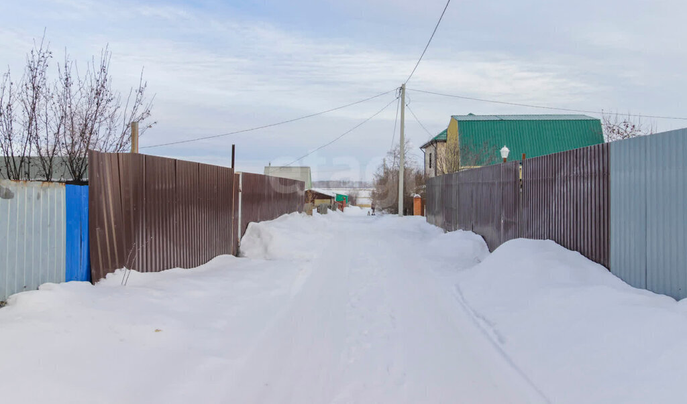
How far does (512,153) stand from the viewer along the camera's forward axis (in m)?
31.5

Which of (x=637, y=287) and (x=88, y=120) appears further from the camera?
(x=88, y=120)

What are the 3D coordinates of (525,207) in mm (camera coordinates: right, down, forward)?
(3769, 111, 8727)

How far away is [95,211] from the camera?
18.0 feet

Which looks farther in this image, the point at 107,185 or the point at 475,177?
the point at 475,177

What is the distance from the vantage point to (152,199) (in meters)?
6.84

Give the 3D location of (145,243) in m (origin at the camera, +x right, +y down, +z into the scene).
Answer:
(-3.08, 0.65, 6.55)

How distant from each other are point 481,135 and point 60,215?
1184 inches

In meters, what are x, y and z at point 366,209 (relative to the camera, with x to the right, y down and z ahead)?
(3.96, 1.26, 72.12)

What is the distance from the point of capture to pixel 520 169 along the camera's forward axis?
9164mm

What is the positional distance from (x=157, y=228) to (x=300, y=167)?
61082 millimetres

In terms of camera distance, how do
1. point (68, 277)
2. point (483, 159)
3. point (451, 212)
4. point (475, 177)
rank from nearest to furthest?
point (68, 277)
point (475, 177)
point (451, 212)
point (483, 159)

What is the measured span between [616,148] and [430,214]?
15.0 m

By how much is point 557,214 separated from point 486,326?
314cm

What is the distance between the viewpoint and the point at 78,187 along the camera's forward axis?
5207 mm

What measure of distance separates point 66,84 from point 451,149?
25302 millimetres

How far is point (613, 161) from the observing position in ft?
18.7

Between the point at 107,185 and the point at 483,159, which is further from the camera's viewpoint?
the point at 483,159

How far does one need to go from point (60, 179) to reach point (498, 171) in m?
9.34

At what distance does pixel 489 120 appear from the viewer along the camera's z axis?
3189 centimetres

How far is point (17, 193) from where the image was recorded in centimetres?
432

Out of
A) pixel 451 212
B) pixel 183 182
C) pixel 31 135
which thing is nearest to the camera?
pixel 31 135

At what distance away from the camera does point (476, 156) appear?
29.8 m
